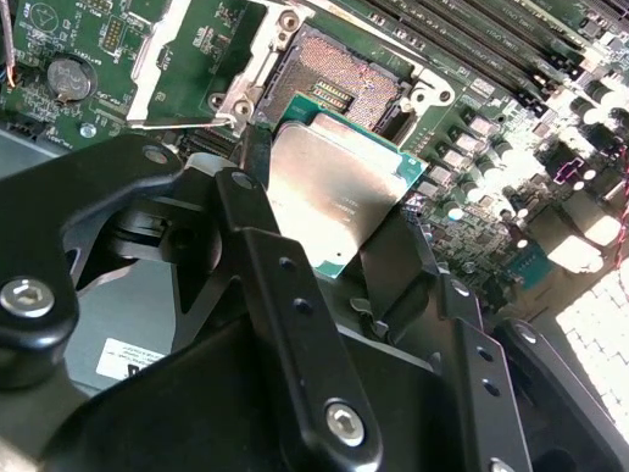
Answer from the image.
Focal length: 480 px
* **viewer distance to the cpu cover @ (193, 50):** 21.6 centimeters
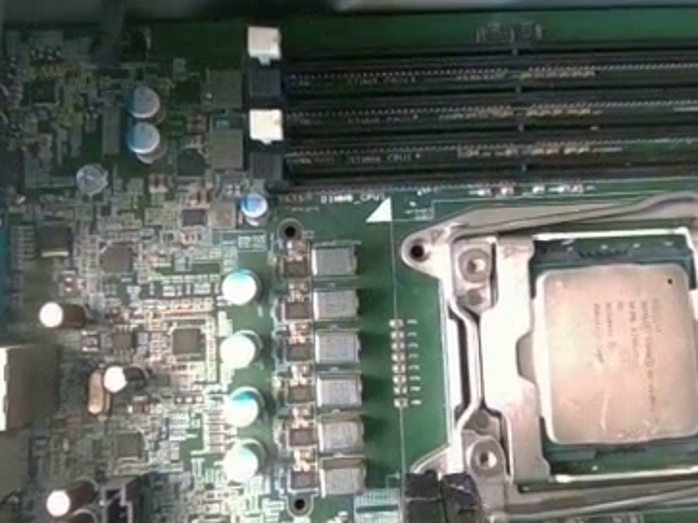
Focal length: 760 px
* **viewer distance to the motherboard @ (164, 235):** 19.4 centimeters
